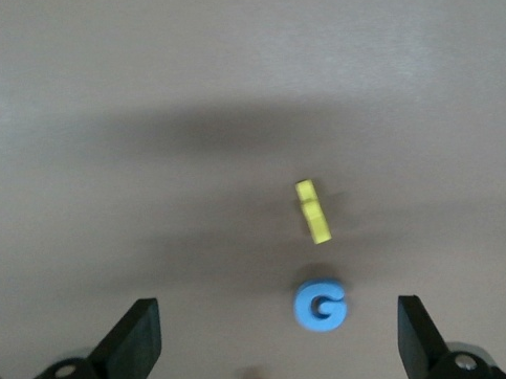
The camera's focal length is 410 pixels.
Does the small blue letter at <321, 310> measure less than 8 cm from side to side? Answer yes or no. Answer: Yes
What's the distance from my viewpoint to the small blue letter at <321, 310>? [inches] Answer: 9.7 in
